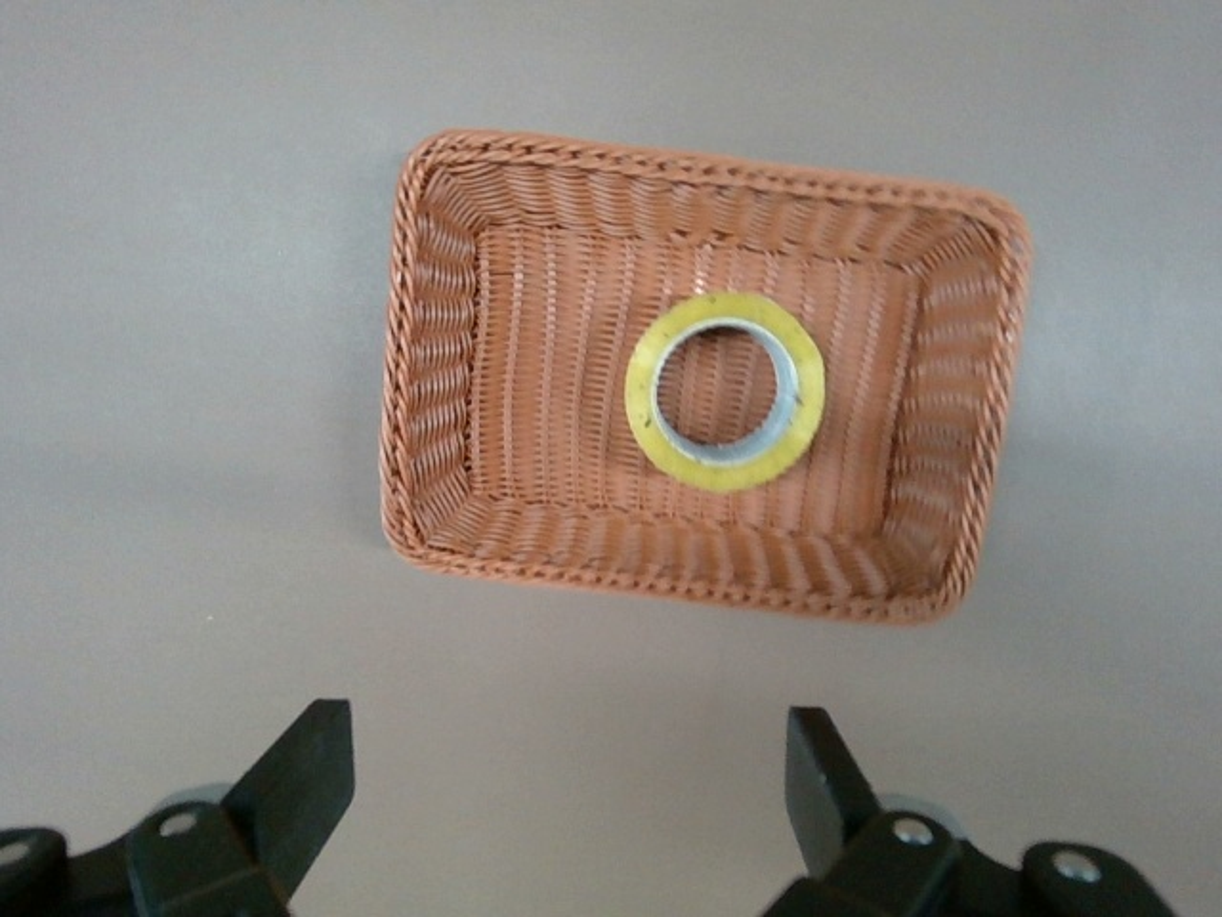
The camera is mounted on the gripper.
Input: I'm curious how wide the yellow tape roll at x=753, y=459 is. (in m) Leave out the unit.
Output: 0.112
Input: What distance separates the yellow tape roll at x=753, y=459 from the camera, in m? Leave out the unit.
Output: 0.426
